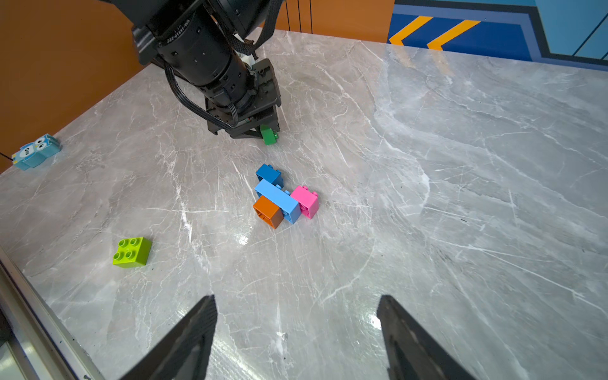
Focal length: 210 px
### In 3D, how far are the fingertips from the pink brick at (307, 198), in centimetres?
18.2 cm.

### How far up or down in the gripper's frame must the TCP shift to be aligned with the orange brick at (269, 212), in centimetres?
Down by 6.1 cm.

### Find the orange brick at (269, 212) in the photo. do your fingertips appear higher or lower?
Lower.

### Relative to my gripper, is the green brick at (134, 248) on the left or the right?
Left.

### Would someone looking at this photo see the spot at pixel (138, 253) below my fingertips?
No.

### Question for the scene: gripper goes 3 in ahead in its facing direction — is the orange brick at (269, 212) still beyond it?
Yes.

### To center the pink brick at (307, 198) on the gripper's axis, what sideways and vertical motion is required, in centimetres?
Right by 1.0 cm, down by 4.8 cm.

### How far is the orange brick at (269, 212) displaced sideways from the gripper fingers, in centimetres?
Left by 3.8 cm.

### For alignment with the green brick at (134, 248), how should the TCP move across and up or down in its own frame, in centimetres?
Left by 21.7 cm, down by 10.7 cm.

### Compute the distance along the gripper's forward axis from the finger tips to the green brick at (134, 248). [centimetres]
15.1 cm.

